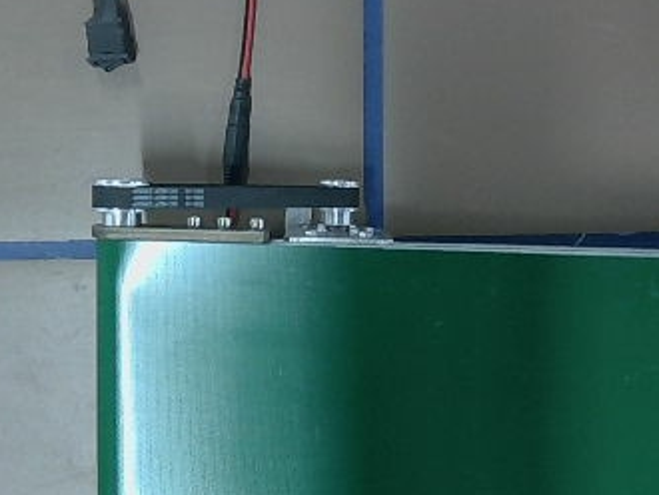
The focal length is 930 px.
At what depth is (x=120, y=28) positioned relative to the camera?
460 mm

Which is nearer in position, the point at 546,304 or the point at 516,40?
the point at 546,304

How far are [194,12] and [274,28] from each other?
4.2cm

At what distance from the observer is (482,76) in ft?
1.574

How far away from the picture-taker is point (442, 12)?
1.561 feet

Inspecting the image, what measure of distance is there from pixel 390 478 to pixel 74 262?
0.201 meters

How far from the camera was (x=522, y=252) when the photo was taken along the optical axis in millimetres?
417

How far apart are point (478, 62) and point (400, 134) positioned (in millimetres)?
53

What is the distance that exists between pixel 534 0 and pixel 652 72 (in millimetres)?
70

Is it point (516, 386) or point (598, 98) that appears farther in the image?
point (598, 98)

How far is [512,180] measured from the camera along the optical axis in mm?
486

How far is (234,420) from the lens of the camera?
423 millimetres

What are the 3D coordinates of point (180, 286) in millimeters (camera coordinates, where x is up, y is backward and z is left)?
(-18, -416, 67)

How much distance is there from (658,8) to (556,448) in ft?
0.740

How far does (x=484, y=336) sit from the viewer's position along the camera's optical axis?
0.420 m

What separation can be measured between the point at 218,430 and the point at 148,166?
0.147m

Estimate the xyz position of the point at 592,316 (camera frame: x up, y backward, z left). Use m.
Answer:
(-0.031, -0.420, -0.117)

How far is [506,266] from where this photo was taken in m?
0.417

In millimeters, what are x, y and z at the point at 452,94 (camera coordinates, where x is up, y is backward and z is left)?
(78, -480, -62)

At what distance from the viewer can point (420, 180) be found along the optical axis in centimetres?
48.5
